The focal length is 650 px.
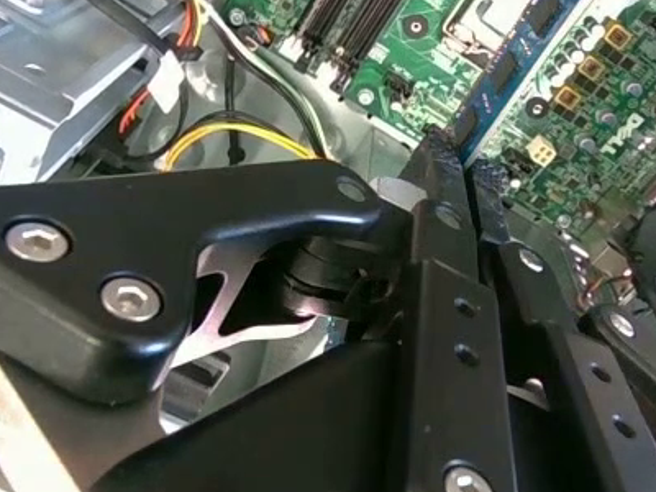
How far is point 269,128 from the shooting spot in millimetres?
322

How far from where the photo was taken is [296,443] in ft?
0.229

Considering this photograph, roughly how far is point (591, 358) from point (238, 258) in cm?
5.3

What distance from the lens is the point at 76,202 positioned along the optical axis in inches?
3.36

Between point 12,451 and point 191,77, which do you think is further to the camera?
point 191,77

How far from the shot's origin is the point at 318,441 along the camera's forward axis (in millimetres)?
71

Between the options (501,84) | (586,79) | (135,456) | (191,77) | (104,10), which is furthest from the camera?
(191,77)

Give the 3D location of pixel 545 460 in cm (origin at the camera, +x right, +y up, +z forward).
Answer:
(2.7, -2.7, 8.0)

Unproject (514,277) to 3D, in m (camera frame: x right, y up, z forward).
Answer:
(0.033, -0.006, 0.113)

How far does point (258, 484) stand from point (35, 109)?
16.3cm

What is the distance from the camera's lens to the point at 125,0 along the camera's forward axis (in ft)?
0.953

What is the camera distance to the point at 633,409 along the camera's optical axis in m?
0.084

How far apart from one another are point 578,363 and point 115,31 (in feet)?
0.715

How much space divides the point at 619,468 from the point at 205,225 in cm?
6.0

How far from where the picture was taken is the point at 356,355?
8.5cm

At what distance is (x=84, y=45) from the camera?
9.12 inches

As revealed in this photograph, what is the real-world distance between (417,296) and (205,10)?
244mm

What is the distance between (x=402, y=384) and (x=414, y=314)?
1.3 centimetres

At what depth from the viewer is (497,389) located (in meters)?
0.078

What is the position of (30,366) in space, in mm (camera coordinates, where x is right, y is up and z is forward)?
(-32, -13, 75)

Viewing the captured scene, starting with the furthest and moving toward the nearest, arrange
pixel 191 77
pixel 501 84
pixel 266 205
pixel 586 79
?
pixel 191 77 > pixel 586 79 > pixel 501 84 > pixel 266 205

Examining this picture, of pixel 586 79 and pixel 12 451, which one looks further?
pixel 586 79
